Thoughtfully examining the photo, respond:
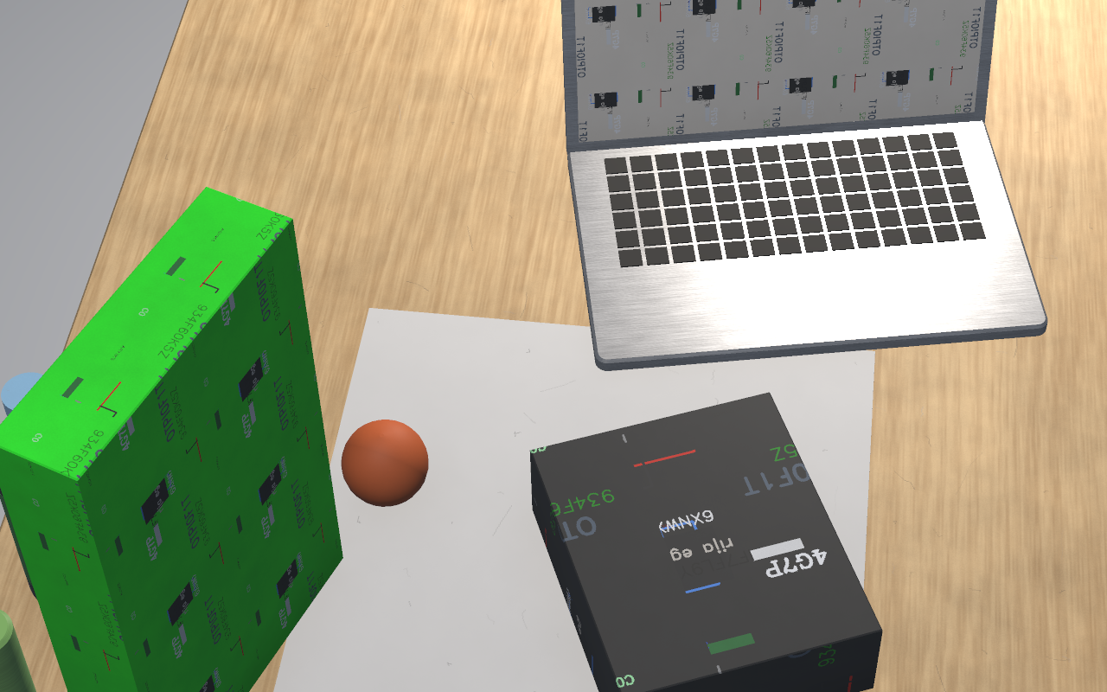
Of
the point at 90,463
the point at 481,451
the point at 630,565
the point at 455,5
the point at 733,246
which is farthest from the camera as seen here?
the point at 455,5

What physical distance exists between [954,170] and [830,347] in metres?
0.197

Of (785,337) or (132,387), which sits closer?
(132,387)

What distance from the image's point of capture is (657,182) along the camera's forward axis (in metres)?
1.652

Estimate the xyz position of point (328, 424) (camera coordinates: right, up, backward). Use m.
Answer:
(-0.153, -0.053, -1.521)

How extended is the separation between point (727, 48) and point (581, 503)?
1.340 ft

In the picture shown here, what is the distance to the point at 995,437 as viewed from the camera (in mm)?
1503

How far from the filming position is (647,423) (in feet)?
4.703

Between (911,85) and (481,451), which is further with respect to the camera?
(911,85)

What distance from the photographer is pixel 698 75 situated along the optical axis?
164.2cm

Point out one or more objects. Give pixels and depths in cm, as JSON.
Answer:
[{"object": "box", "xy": [703, 558], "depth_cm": 136.3}]

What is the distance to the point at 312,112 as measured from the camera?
172.7 centimetres

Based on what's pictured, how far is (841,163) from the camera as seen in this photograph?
166.0 centimetres

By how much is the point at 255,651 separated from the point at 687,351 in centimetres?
37.2

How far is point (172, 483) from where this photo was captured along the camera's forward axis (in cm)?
118.9

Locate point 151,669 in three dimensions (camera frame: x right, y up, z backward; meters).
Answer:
(-0.223, -0.179, -1.244)

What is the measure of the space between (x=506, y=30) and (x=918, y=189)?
36.3cm

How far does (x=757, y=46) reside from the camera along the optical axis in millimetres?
1631
